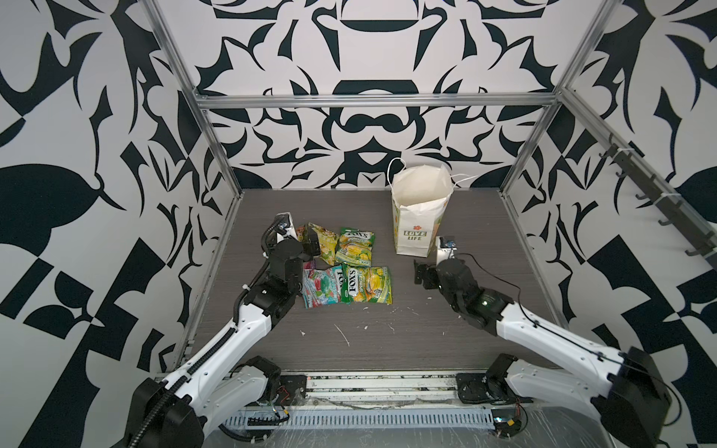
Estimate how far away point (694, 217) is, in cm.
56.0
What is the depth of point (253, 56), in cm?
85.6
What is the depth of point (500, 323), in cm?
54.3
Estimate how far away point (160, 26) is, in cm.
77.1
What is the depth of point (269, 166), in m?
1.187
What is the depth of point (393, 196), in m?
0.874
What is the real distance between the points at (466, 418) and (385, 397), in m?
0.207
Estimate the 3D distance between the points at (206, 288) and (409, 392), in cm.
74.4
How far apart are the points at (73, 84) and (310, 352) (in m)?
0.822
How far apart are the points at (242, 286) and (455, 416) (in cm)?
61.9
